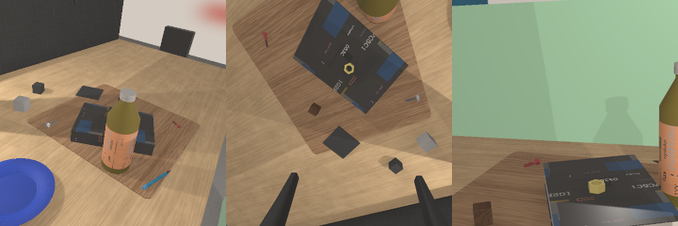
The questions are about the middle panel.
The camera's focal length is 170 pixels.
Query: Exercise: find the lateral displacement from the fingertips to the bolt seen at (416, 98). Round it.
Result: right by 5in
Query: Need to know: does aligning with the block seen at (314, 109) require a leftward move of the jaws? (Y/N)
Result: Y
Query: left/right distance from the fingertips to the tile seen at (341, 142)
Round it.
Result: left by 2in
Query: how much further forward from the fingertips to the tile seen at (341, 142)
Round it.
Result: 10in
